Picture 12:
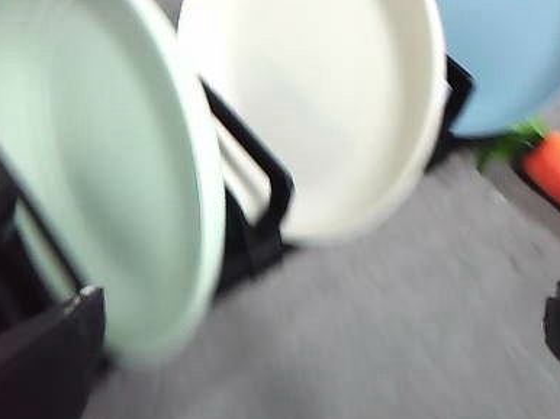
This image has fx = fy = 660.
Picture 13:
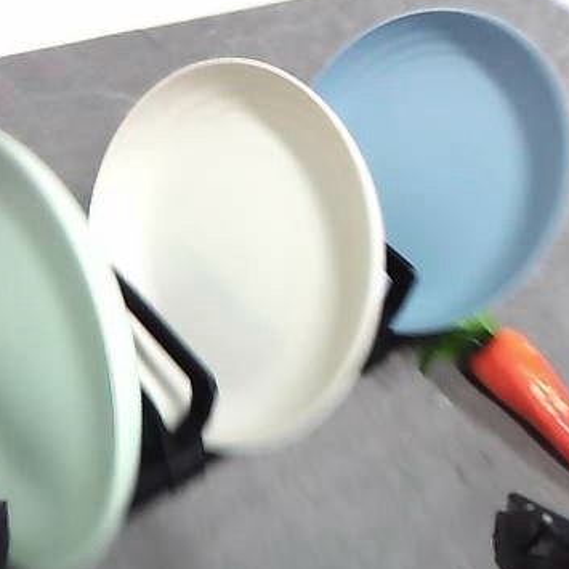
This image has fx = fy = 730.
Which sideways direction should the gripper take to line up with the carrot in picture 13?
right
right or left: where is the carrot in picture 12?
right
